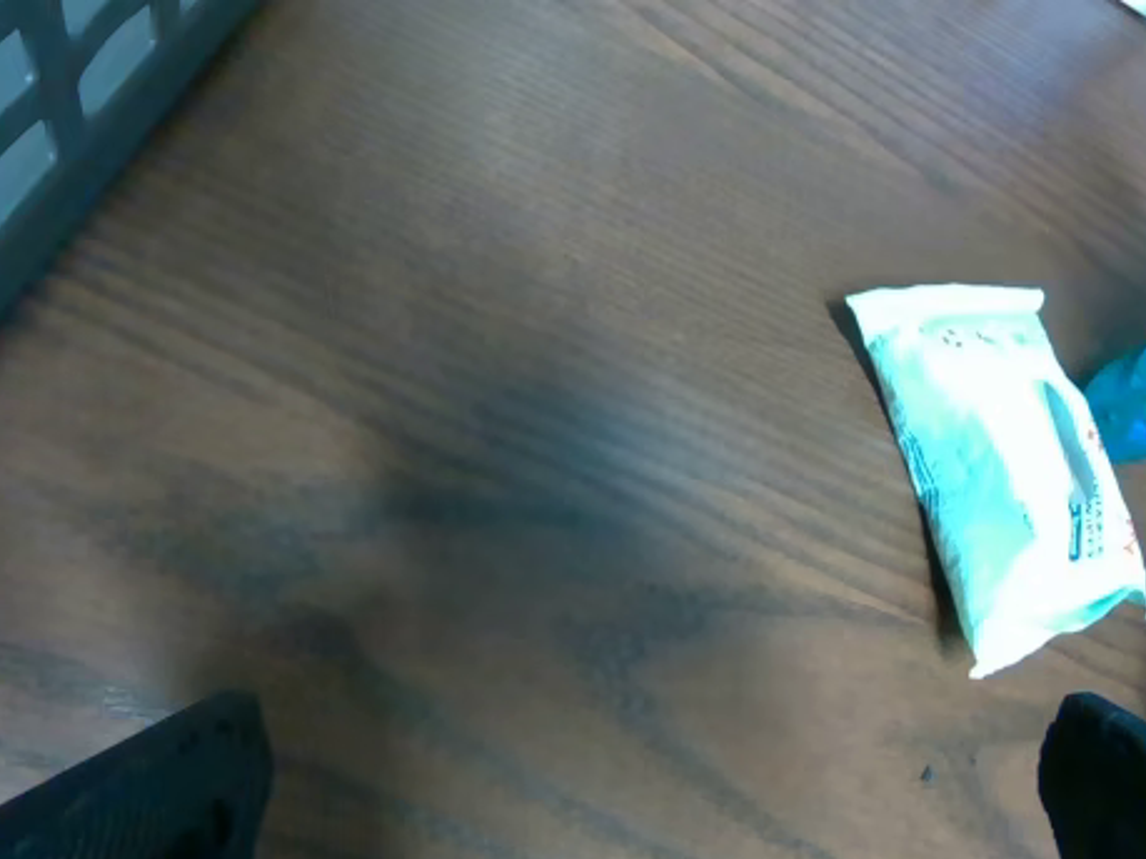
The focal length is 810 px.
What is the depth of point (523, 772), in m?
0.189
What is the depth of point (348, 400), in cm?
20.1
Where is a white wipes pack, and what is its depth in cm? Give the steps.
Pixel: (1012, 478)
Edge pixels: (948, 286), (1062, 632)
Size in pixels = sqrt((1062 - 948)^2 + (632 - 286)^2) = 364 px
True size ≈ 11.5 cm
Depth = focal length * true size / size in pixels = 810 * 11.5 / 364 = 25.6 cm
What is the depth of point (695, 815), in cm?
20.1
